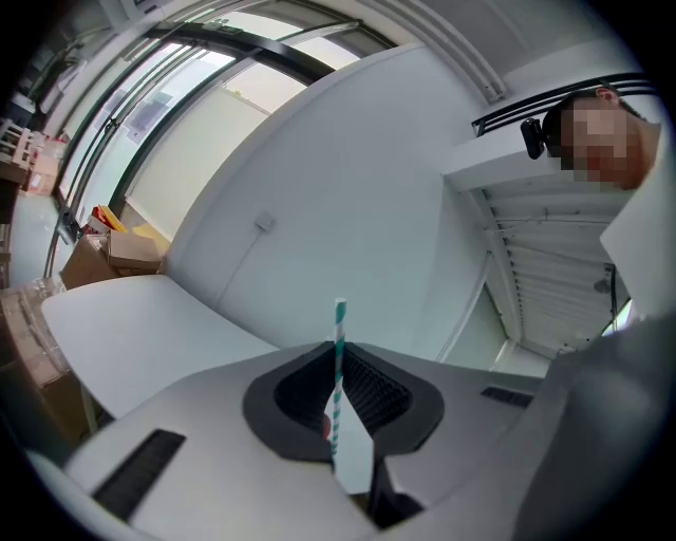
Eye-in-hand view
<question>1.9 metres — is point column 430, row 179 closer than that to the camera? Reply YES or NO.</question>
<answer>YES.</answer>
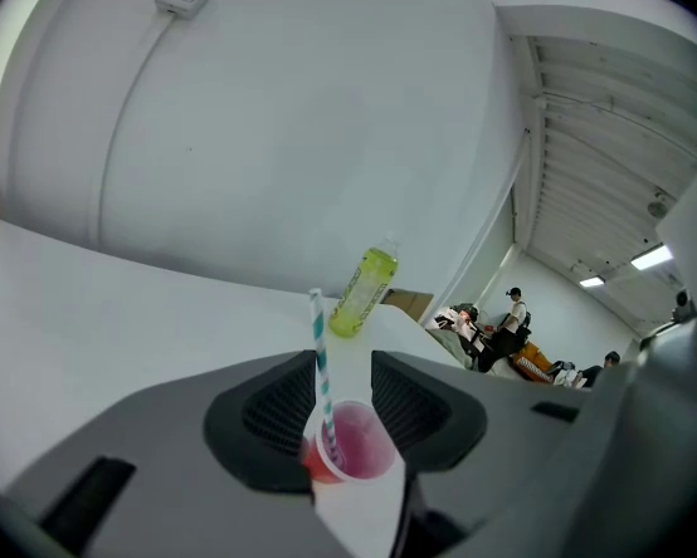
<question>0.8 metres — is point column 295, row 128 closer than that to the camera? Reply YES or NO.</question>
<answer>YES.</answer>
